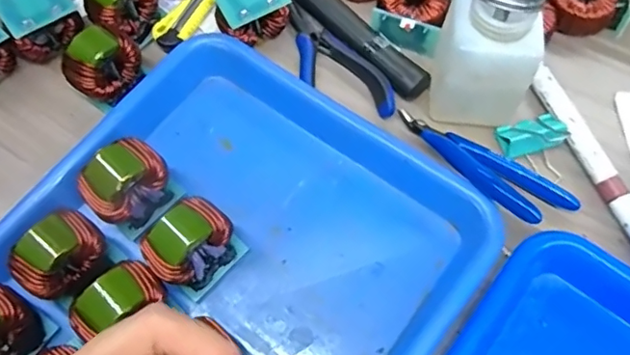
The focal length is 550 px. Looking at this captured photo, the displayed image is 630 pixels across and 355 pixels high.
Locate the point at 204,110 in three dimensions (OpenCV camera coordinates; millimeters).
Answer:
(-77, -47, 382)

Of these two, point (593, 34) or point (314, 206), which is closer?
point (314, 206)

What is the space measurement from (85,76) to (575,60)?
34.6 centimetres

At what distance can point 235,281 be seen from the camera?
336 millimetres

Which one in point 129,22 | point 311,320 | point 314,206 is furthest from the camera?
point 129,22

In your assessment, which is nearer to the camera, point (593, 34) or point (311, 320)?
point (311, 320)

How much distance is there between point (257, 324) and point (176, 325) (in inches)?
5.96

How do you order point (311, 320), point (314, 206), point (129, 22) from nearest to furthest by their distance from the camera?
point (311, 320) → point (314, 206) → point (129, 22)

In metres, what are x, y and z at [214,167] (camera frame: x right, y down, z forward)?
(-0.068, -0.007, 0.371)

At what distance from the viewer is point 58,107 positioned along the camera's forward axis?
0.406 metres

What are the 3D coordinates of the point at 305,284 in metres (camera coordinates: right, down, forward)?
(-0.006, 0.065, 0.335)

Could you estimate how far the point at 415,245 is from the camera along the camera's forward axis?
0.336 metres

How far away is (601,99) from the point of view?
1.270 feet

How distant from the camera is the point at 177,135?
1.242 ft

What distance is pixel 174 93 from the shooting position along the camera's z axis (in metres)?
0.378

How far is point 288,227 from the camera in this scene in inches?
13.90

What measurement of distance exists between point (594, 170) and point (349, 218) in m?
0.161

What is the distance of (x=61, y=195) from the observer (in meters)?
0.342

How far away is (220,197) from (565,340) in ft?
0.745

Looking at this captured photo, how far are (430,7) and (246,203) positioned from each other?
0.626 feet

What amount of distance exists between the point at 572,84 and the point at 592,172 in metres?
0.074

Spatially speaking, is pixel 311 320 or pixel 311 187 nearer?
pixel 311 320

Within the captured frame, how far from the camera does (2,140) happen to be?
39.2 centimetres
